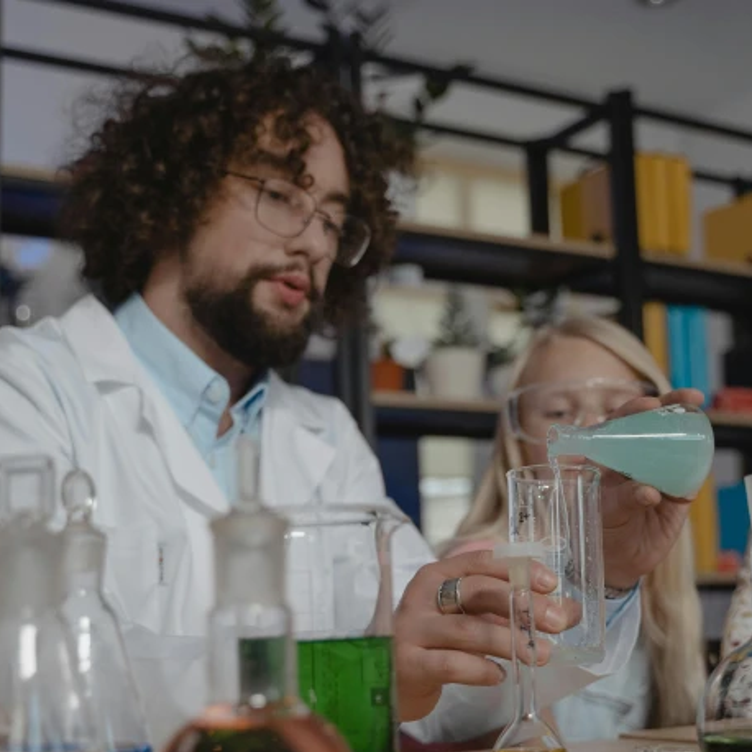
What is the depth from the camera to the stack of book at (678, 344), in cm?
350.6
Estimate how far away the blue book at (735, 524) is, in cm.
363.3
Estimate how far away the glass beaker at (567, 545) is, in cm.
84.7
